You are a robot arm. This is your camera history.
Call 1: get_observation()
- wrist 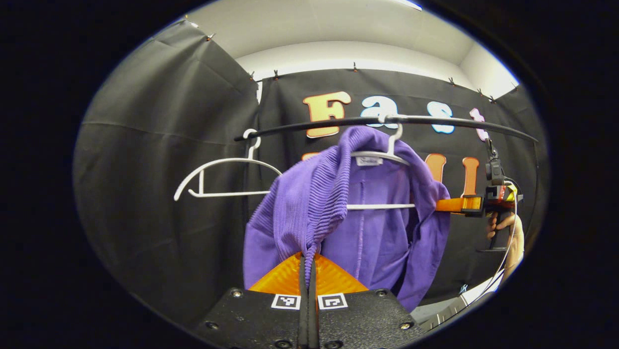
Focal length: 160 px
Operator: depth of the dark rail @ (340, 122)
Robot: ~292 mm.
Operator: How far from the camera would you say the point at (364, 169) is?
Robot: ~234 mm.
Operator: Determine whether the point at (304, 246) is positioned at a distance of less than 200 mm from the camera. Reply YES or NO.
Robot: YES.
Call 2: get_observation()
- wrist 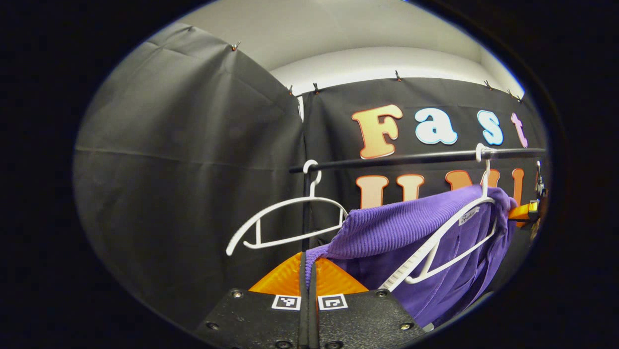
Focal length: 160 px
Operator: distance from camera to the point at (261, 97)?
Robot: ~595 mm.
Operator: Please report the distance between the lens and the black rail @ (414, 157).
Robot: ~206 mm.
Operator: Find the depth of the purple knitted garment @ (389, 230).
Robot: ~124 mm.
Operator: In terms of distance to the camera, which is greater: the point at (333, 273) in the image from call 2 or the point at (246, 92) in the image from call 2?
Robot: The point at (246, 92) in the image from call 2.
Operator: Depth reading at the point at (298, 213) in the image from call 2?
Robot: ~771 mm.
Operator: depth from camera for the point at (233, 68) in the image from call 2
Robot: ~423 mm.
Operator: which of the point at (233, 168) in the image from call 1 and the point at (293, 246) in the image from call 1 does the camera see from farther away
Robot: The point at (233, 168) in the image from call 1.
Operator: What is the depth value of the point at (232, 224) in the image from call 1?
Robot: ~635 mm.
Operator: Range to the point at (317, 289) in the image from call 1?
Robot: ~73 mm.
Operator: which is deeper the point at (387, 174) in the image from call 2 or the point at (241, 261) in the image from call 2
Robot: The point at (387, 174) in the image from call 2.
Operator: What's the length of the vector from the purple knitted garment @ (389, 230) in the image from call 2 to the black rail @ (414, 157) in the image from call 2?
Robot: ~149 mm.
